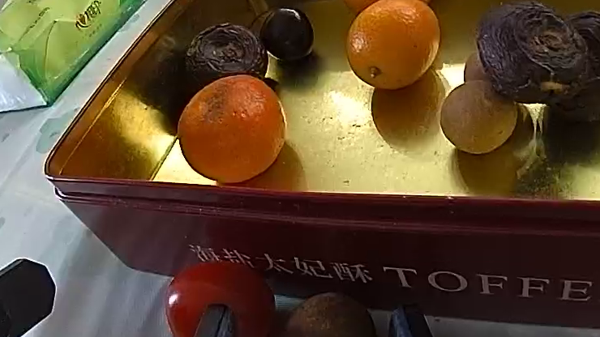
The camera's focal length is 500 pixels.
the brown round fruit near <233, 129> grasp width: 40 millimeters
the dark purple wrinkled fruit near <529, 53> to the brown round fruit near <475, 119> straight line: 29 millimeters
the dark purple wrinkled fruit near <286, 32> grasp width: 26 millimeters
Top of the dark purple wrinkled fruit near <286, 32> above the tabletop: 20 millimeters
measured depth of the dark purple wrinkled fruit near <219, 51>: 216 millimeters
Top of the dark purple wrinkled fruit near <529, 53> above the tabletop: 42 millimeters
